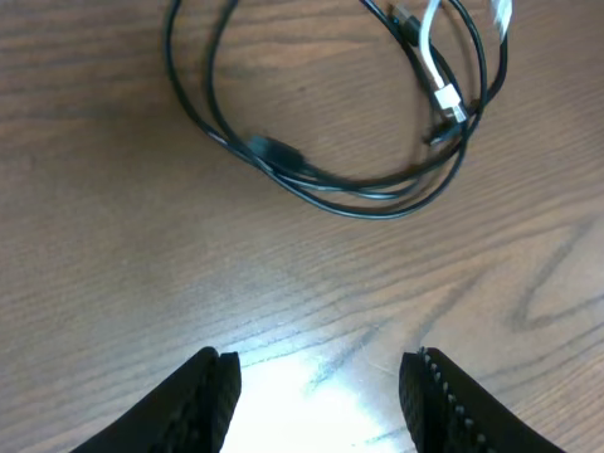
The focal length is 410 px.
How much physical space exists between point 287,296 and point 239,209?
0.206 ft

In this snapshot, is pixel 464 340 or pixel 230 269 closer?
pixel 230 269

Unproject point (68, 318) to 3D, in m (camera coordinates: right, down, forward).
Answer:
(-0.132, 0.052, 0.236)

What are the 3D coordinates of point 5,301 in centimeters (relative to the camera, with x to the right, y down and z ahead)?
(-16.3, 4.1, 23.1)

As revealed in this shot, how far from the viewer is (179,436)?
0.232ft

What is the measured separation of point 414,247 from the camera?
28.1 cm

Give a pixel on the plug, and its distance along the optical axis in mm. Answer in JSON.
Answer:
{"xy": [444, 98], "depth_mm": 291}

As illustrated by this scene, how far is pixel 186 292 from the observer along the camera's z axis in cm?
25.0

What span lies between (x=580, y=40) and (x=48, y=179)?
40.4 centimetres

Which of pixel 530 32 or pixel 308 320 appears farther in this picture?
pixel 530 32

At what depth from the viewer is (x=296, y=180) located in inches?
10.49

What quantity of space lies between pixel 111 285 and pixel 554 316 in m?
0.310

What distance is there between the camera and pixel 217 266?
25.5 cm

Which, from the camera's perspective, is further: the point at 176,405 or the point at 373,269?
the point at 373,269

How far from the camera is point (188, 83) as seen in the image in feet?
0.849

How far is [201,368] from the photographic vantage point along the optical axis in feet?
0.273

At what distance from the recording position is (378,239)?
0.276 m

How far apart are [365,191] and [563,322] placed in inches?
7.35
